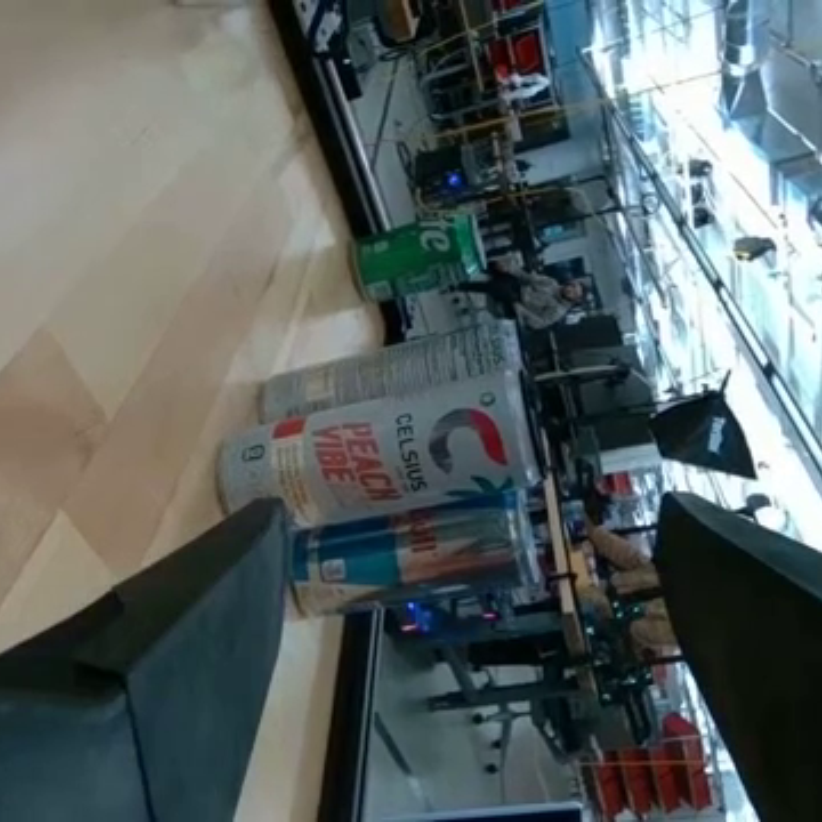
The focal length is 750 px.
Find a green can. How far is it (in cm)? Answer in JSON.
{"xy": [421, 259], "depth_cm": 70.9}
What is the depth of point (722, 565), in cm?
8.8
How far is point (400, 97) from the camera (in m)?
4.38
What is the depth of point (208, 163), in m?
0.45
